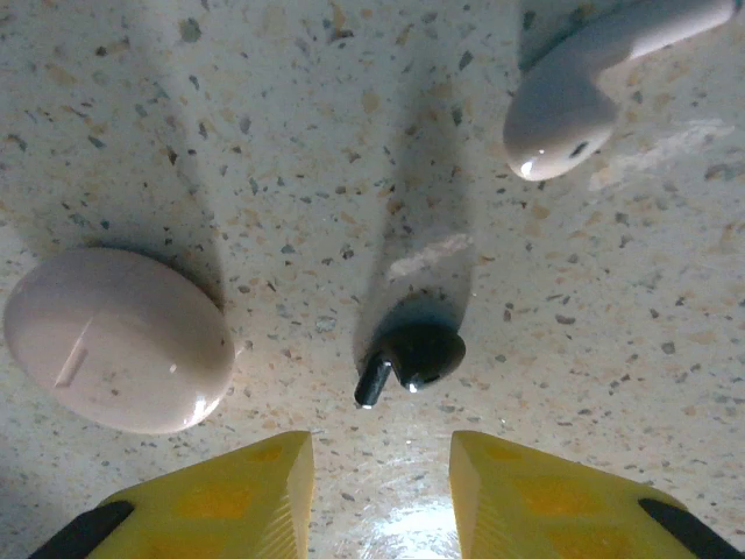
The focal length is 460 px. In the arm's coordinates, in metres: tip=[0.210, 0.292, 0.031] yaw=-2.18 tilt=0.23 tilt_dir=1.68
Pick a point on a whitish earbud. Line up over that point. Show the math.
Whitish earbud: at (560, 121)
Spot straight below the gripper: (393, 388)
Error right in the picture ≈ 0.022 m
Error up in the picture ≈ 0.064 m
Picture right, in the arm's axes = (cos(yaw), sin(yaw)) = (cos(-2.18), sin(-2.18)) = (-0.572, -0.820)
Picture up, in the arm's axes = (-sin(yaw), cos(yaw)) = (0.820, -0.572)
Move = error right × picture right + error up × picture up = 0.022 × (-0.572, -0.820) + 0.064 × (0.820, -0.572) = (0.040, -0.055) m
New position = tip + move = (0.210, 0.292) + (0.040, -0.055) = (0.250, 0.237) m
Distance to move = √(0.040² + (-0.055)²) = 0.068 m
Lined up before moving (within 0.02 m)? 0.068 ≥ 0.02, so no
